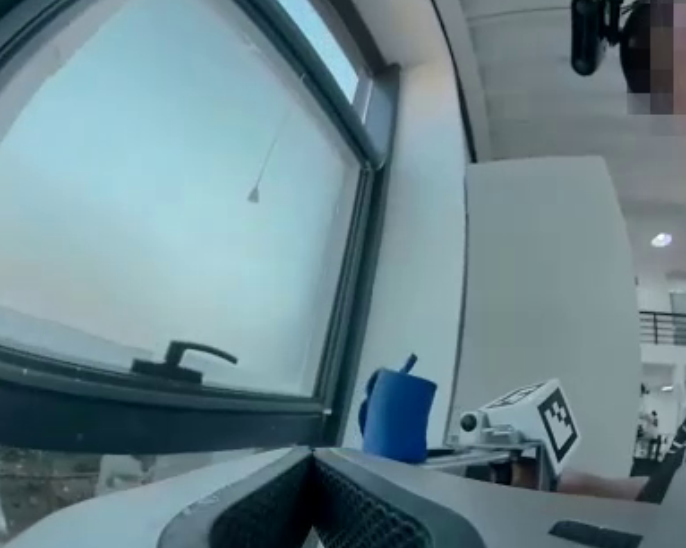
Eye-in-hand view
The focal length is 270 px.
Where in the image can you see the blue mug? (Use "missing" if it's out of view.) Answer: column 402, row 414
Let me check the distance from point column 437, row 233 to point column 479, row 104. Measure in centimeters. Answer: Around 126.3 centimetres.
